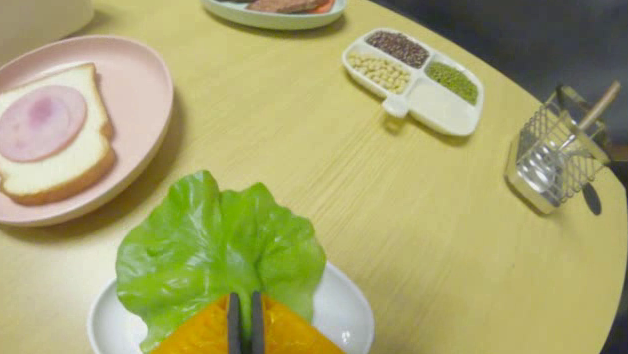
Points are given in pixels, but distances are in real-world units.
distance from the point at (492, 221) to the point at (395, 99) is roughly six inches
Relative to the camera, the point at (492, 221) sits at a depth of eleven inches.
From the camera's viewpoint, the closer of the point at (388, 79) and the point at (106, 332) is the point at (106, 332).
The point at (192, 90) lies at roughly eleven inches from the camera.
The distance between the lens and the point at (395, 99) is twelve inches.
